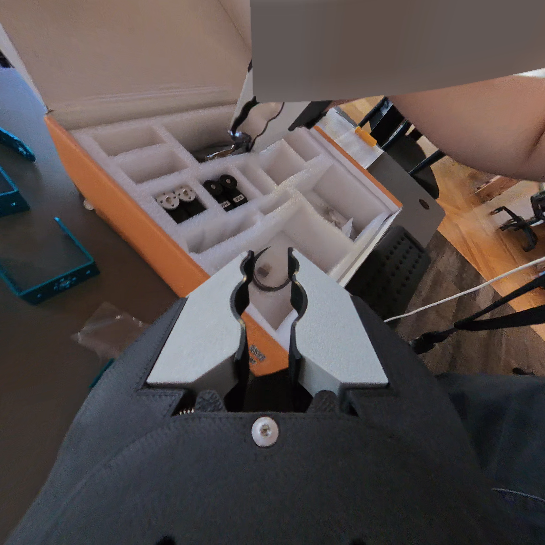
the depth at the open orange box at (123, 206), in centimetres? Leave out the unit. 19.1
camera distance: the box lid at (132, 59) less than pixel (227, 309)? no
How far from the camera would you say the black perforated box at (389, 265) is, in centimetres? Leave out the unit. 38.9
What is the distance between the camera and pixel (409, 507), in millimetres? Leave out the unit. 40
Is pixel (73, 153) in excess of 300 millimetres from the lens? no
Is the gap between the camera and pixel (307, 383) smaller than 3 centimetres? no
